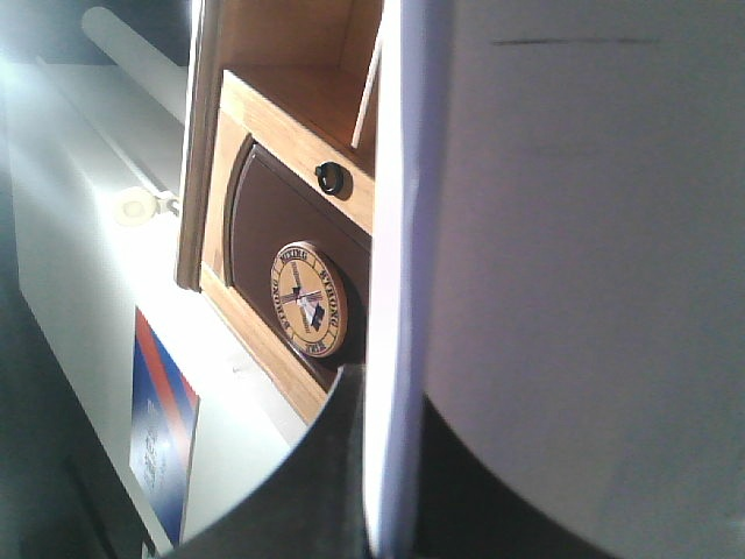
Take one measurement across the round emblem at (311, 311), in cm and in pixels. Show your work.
Physical size ≈ 18.3 cm
Edge pixels: (298, 242), (321, 357)
Apparent size = √((321 − 298)² + (357 − 242)²) = 117 px
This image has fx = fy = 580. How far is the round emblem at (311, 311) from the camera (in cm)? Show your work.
Distance = focal length × physical size ÷ apparent size = 580 × 18.3 ÷ 117 = 90.7 cm
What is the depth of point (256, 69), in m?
1.007
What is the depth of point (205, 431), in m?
1.449
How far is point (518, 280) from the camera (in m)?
0.222
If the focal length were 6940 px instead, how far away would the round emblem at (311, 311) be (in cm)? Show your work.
Distance = focal length × physical size ÷ apparent size = 6940 × 18.3 ÷ 117 = 1085.5 cm
